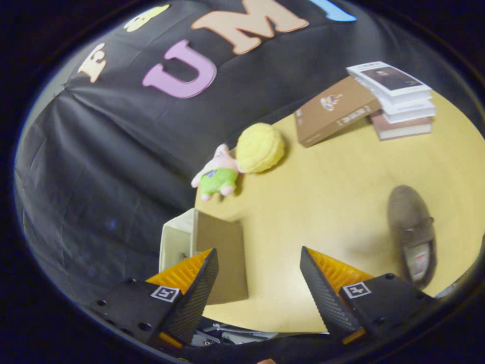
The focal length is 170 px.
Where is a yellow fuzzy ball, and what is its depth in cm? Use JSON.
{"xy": [259, 144], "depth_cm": 45.1}
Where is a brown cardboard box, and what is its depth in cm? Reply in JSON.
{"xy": [345, 102], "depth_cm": 34.1}
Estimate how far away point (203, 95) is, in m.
0.61
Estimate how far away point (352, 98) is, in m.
0.32
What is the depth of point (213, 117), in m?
0.71
